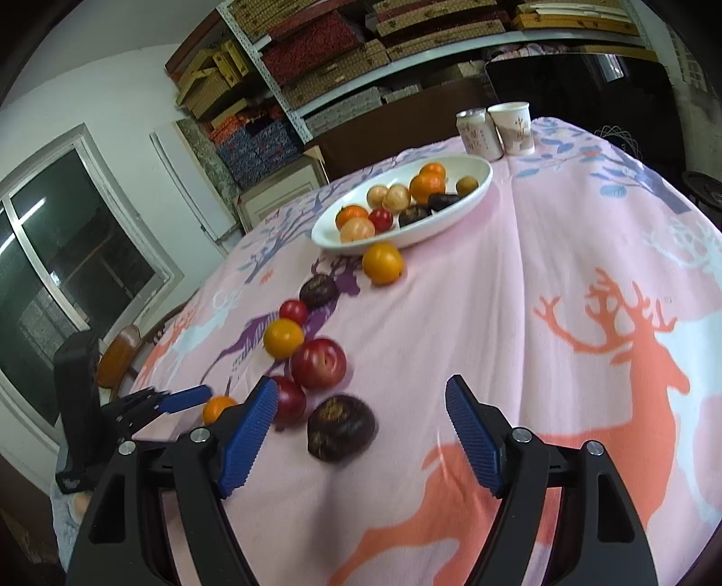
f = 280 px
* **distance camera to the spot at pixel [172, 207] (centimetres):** 118.8
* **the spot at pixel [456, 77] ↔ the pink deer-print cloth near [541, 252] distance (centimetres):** 117.5
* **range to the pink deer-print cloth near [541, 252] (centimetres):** 19.1
